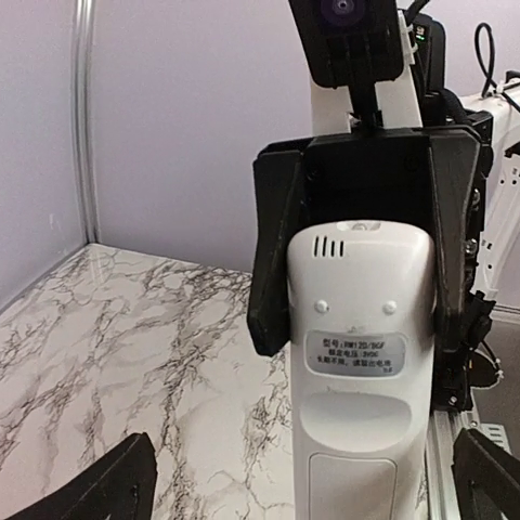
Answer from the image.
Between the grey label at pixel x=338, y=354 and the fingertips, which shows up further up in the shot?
In the shot, the grey label at pixel x=338, y=354 appears further up.
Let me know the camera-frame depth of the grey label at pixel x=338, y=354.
Looks like 4 inches.
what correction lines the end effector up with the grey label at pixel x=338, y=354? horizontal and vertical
It needs 0 inches right and 1 inch up.
